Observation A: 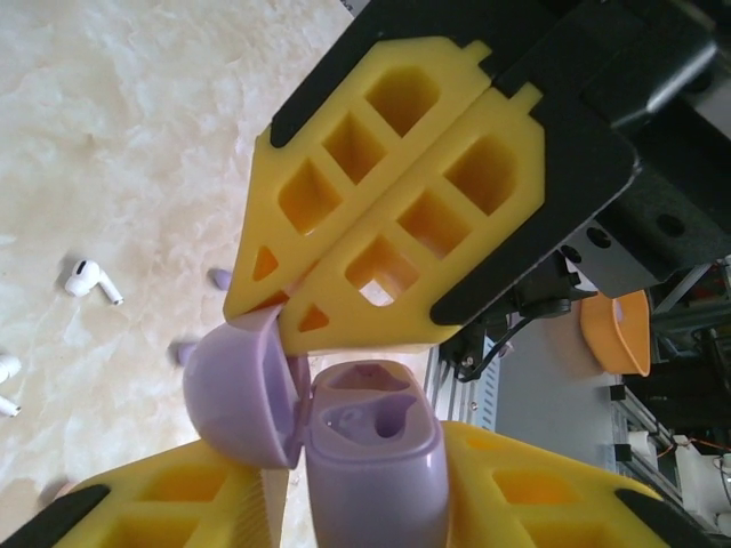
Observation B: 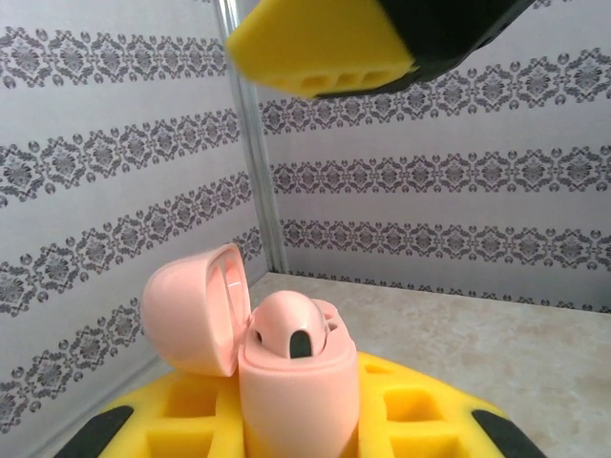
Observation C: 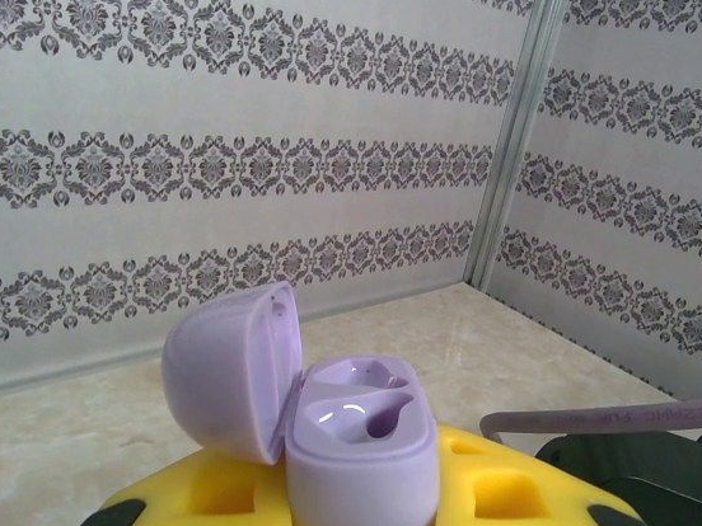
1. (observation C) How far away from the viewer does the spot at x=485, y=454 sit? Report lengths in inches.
3.0 in
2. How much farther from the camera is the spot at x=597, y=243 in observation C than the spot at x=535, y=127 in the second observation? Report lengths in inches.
7.6 in
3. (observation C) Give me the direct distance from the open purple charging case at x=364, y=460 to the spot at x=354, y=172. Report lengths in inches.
25.2 in
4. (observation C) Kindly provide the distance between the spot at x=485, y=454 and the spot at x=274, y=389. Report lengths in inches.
1.3 in
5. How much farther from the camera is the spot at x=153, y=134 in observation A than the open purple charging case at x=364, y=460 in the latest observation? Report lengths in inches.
10.5 in
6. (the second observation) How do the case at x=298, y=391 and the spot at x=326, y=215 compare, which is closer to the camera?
the case at x=298, y=391
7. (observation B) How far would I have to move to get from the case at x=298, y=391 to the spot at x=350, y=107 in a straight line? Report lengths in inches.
27.9 in
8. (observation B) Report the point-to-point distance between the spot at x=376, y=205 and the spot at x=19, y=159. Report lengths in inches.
23.1 in
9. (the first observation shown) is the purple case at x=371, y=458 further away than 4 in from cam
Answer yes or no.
no
